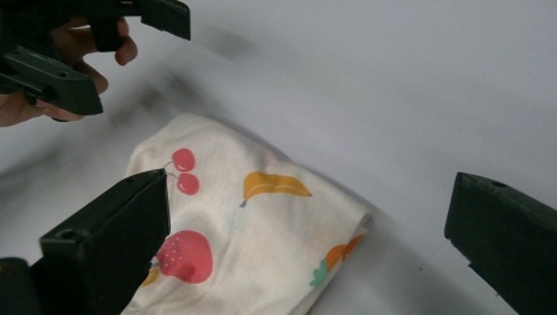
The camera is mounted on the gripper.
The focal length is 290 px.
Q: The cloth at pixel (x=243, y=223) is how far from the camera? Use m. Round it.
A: 0.17
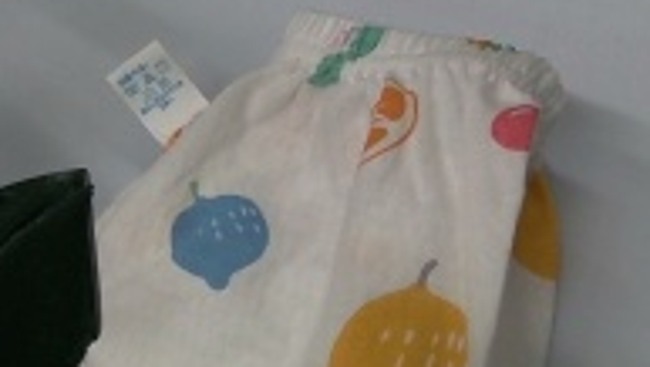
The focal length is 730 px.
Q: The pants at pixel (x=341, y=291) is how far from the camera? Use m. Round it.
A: 0.18
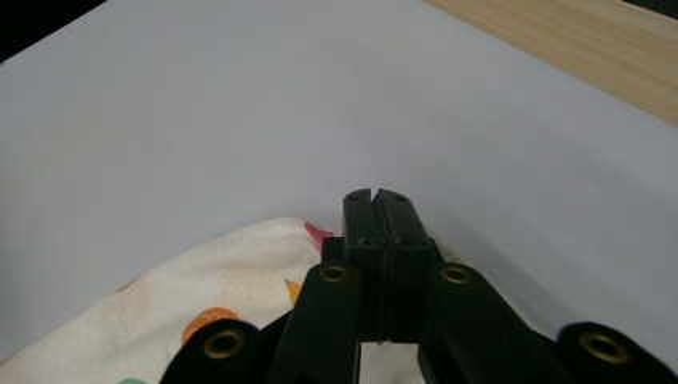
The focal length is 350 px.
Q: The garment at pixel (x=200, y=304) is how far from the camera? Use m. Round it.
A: 0.15
